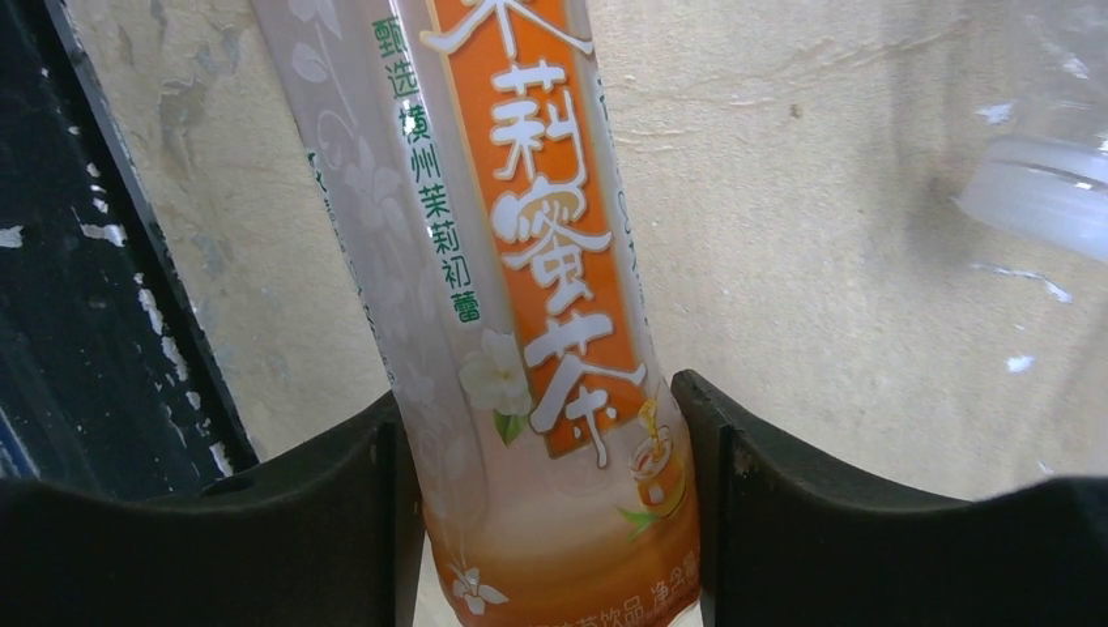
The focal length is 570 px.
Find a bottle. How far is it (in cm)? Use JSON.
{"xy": [444, 90], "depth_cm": 7.9}
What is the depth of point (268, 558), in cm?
6.2
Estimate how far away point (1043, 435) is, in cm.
16.7
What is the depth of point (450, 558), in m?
0.100
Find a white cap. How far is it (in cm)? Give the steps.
Position in the image: (1036, 192)
Endpoints: (1030, 237), (1059, 142)
Size in pixels = sqrt((1059 - 1030)**2 + (237 - 142)**2) = 99 px
Physical size ~ 1.9 cm
Depth = focal length * physical size / size in pixels = 570 * 1.9 / 99 = 10.9 cm
